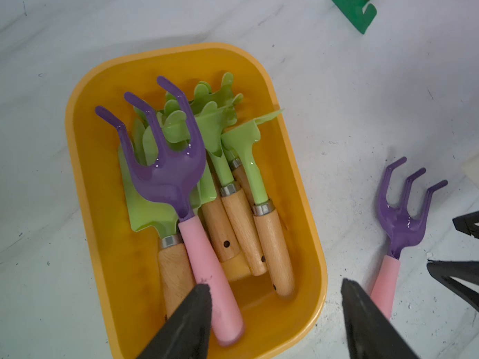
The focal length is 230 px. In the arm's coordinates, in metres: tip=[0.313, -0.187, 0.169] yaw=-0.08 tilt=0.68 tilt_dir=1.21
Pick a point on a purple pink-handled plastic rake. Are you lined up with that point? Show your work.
Purple pink-handled plastic rake: pixel (405, 229)
Going straight down, the gripper lands at: (239, 243)
Error right in the picture: about 0.196 m
Error up in the picture: about 0.008 m
Picture right, in the arm's axes = (cos(yaw), sin(yaw)) = (cos(-0.08), sin(-0.08)) = (0.997, -0.080)
Picture up, in the arm's axes = (-sin(yaw), cos(yaw)) = (0.080, 0.997)
Move = error right * picture right + error up * picture up = 0.196 * (0.997, -0.080) + 0.008 * (0.080, 0.997) = (0.196, -0.008) m
New position = tip + move = (0.313, -0.187) + (0.196, -0.008) = (0.509, -0.195) m
Distance to move = sqrt(0.196^2 + (-0.008)^2) = 0.196 m
Lined up (within 0.02 m)? 0.196 >= 0.02, so no
